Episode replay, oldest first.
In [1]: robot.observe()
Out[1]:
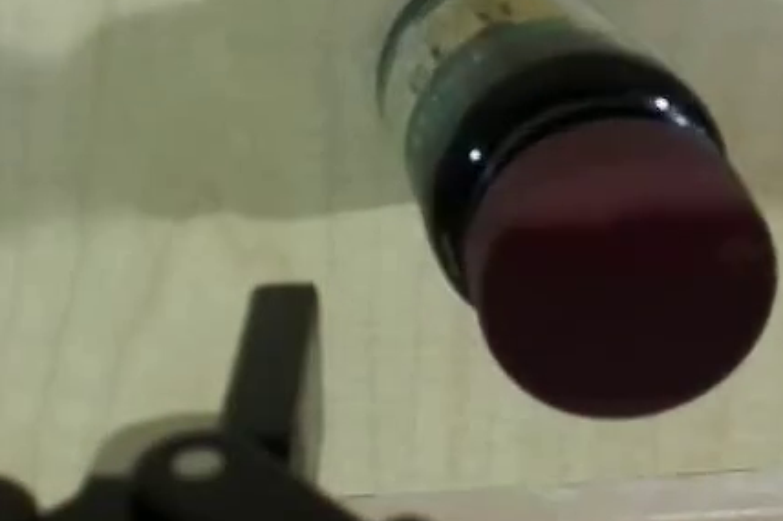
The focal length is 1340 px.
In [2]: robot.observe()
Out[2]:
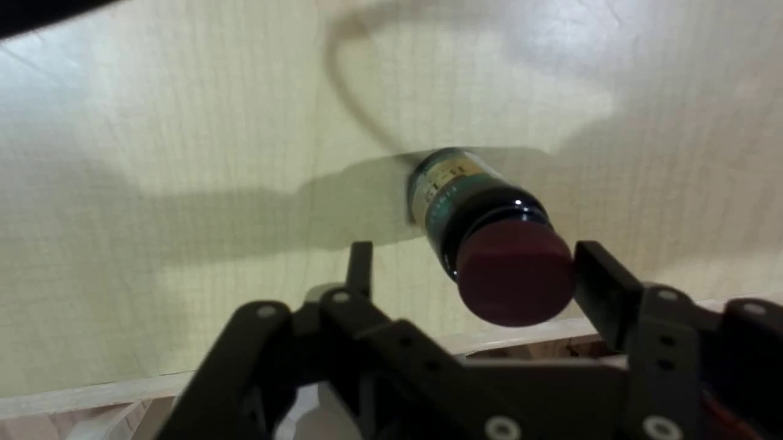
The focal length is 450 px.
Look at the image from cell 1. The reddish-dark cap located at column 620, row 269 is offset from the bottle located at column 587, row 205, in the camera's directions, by 0.5 centimetres right, 0.8 centimetres down and 0.2 centimetres forward.
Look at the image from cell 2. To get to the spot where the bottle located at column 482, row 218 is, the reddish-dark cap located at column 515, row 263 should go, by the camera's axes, 0.9 centimetres left, 1.5 centimetres up and 1.3 centimetres forward.
